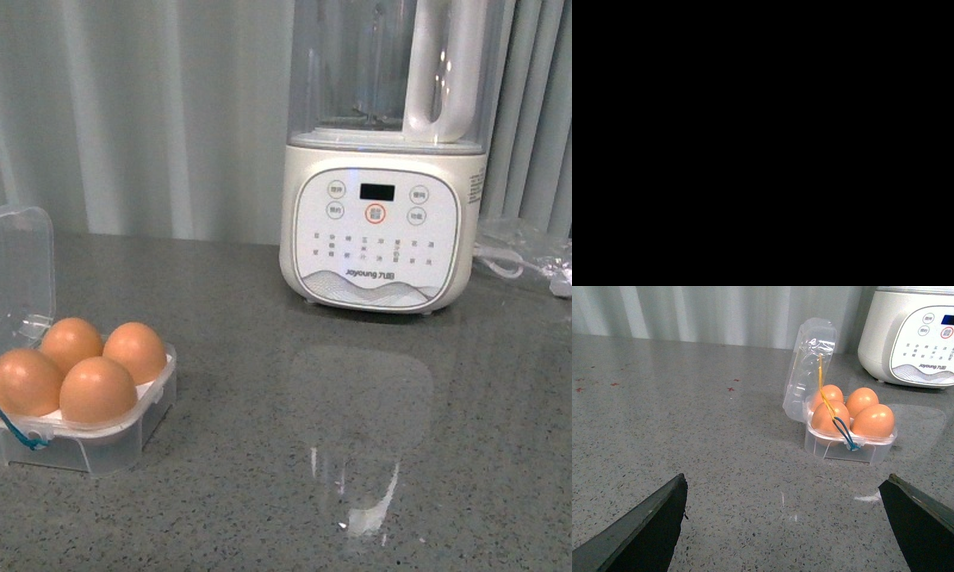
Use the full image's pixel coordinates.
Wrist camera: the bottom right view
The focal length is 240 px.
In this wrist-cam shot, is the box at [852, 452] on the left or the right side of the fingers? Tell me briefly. Right, judging by the image.
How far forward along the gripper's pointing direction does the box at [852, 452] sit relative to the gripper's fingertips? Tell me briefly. 139 mm or so.
